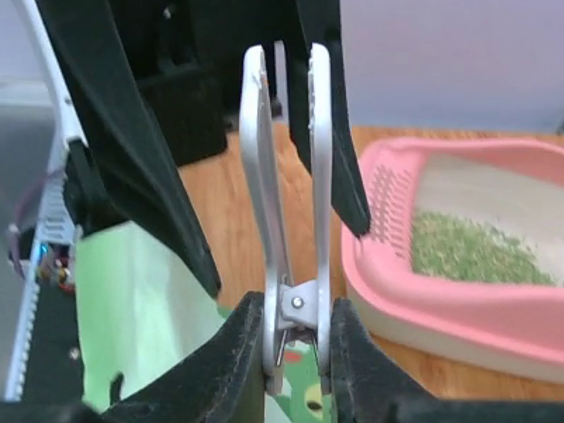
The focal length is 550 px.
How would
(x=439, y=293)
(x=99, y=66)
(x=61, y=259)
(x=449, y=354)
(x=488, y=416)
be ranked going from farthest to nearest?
1. (x=61, y=259)
2. (x=449, y=354)
3. (x=439, y=293)
4. (x=99, y=66)
5. (x=488, y=416)

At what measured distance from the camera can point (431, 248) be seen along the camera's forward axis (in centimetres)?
67.0

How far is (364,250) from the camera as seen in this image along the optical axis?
53.7 cm

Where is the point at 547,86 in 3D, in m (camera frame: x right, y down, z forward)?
(0.455, -0.214, 0.911)

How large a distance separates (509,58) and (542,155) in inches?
11.30

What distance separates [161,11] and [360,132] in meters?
0.641

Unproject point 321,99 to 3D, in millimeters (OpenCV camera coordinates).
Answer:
(8, -23, 113)

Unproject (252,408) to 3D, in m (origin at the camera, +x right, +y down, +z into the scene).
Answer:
(-0.005, 0.031, 0.084)

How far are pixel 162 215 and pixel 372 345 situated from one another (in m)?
0.140

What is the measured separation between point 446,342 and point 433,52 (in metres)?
0.493

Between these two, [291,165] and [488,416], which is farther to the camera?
[291,165]

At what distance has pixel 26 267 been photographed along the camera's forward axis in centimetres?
58.1

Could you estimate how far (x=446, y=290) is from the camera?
1.616ft

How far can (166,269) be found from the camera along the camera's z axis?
383 mm

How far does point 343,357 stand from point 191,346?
11.10 inches

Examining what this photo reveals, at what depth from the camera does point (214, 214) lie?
672 mm

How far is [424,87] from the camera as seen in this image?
0.879 meters

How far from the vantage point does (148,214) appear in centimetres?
23.6

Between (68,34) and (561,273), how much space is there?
0.667m

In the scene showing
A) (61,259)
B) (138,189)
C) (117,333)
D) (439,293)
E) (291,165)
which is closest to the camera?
(138,189)

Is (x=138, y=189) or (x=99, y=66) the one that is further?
(x=138, y=189)

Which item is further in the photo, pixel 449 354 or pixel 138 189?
pixel 449 354

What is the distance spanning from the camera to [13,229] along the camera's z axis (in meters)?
0.601
